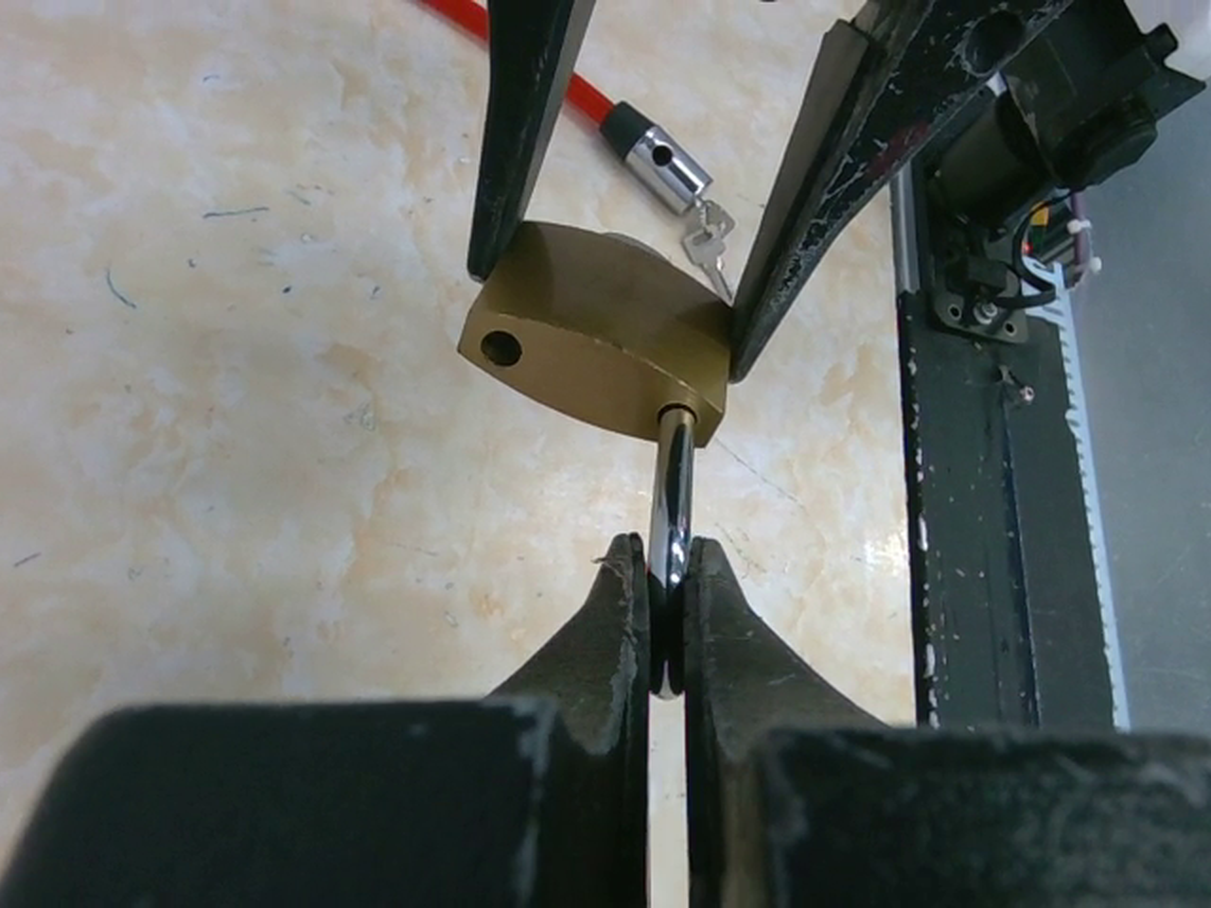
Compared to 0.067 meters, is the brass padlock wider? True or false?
false
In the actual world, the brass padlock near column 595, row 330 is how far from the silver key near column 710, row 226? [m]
0.292 meters
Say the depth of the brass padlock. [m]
0.141 meters
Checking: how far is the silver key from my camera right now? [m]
0.415 meters
